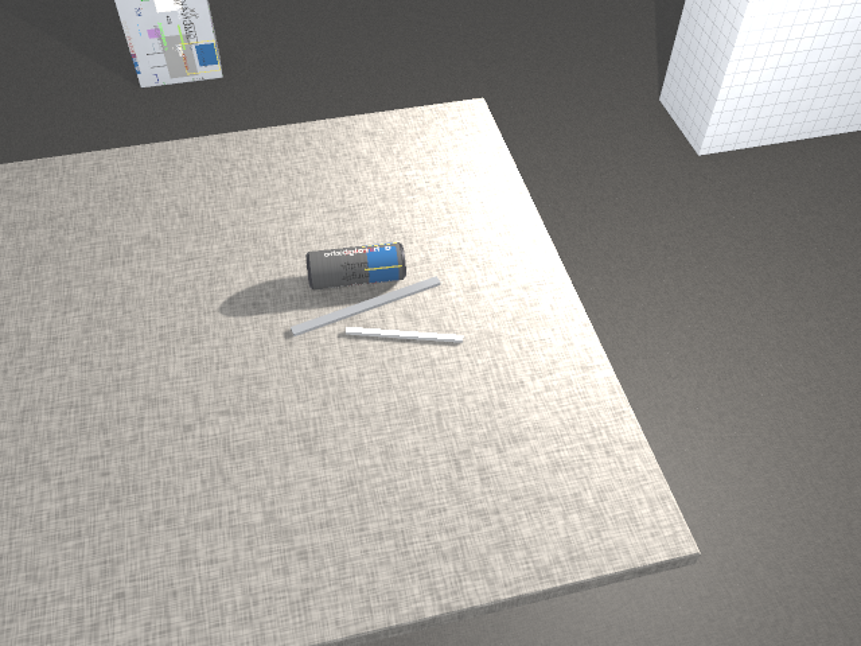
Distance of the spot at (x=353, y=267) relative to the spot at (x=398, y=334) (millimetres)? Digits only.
113
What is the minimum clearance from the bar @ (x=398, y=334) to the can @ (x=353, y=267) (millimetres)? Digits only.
66
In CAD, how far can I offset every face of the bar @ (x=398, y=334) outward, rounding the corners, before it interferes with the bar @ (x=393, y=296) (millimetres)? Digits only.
19
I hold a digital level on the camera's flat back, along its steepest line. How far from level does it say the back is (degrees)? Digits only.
40
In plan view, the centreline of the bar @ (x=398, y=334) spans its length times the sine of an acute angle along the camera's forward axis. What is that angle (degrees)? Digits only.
5
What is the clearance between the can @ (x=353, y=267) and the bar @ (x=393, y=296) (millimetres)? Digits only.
10
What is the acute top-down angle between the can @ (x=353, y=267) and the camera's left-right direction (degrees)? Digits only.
9
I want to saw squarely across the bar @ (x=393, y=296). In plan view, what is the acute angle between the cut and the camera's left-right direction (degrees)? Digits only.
63
